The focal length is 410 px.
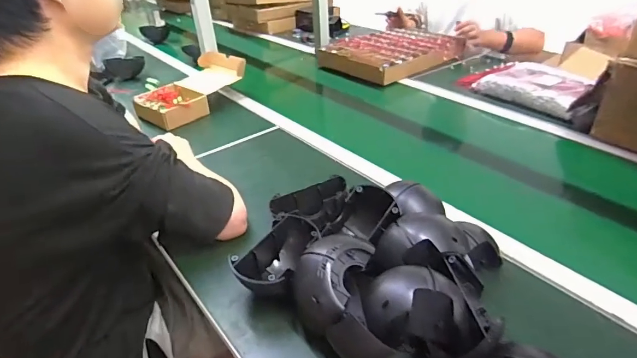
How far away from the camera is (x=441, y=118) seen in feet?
5.551

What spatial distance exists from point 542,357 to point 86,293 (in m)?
0.660

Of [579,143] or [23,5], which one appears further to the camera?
[579,143]

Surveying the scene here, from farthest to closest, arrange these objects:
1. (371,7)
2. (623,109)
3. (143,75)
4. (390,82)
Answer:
(371,7), (143,75), (390,82), (623,109)

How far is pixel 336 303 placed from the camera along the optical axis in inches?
18.67

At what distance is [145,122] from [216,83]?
0.217 meters

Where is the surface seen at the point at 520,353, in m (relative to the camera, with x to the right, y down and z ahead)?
(0.219, 0.190, 0.441)

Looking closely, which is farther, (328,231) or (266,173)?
(266,173)

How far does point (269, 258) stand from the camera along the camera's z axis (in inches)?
23.52

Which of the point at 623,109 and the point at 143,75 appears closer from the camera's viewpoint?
the point at 623,109

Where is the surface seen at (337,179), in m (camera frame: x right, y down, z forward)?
(0.032, 0.000, 0.693)

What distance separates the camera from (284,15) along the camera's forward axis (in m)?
1.791

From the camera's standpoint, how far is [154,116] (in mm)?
1035

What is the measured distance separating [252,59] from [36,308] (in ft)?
4.444

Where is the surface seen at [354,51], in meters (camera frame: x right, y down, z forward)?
(0.116, -0.412, 1.310)

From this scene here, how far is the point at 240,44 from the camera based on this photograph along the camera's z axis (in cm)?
190.6

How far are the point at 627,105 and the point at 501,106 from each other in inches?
12.15

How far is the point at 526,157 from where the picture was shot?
1.149 metres

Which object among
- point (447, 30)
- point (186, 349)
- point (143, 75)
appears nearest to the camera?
point (186, 349)

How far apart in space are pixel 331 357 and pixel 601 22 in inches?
85.45

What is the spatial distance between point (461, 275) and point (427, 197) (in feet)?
0.645

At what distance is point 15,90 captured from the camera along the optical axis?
1.781ft

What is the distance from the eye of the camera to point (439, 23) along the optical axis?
1.713m
